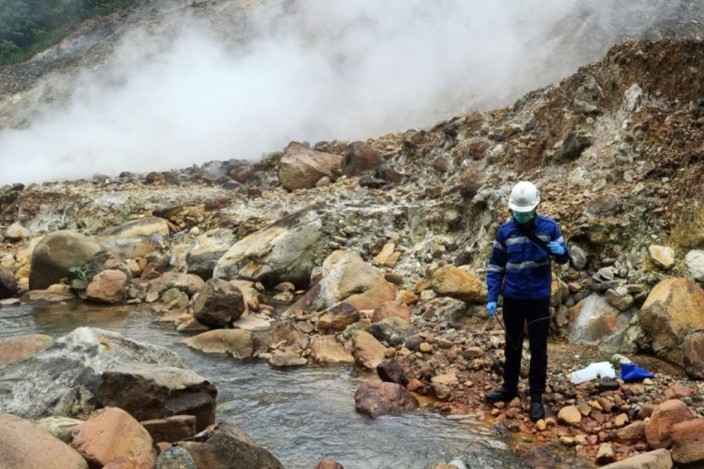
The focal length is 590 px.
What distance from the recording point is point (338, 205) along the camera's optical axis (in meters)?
10.4

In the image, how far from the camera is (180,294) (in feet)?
28.1

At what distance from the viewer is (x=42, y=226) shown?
554 inches

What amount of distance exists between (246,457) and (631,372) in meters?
2.94

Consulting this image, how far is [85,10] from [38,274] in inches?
894

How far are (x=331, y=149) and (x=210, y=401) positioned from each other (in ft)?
36.7

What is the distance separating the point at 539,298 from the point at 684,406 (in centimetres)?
112

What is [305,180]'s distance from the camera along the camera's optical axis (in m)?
12.8

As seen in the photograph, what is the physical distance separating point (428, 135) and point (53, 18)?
23564 mm

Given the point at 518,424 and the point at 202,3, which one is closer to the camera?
the point at 518,424

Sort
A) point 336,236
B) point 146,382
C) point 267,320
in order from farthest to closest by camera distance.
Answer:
point 336,236
point 267,320
point 146,382

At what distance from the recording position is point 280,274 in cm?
903

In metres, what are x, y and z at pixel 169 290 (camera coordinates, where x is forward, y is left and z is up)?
(8.75, 2.67, -0.82)

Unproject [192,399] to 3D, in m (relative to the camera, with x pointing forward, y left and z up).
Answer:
(3.88, 1.04, -1.07)

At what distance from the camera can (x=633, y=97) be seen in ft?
25.1

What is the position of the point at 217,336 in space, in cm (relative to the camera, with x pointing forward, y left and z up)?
(640, 144, -109)

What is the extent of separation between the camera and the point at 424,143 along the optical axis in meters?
12.3

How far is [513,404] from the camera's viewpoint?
4.46 metres

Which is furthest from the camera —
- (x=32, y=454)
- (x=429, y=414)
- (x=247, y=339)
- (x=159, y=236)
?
(x=159, y=236)

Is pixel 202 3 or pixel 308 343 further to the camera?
pixel 202 3

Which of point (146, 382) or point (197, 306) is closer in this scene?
point (146, 382)

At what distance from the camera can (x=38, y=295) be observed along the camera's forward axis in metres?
9.28

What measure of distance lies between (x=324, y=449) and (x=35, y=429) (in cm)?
180
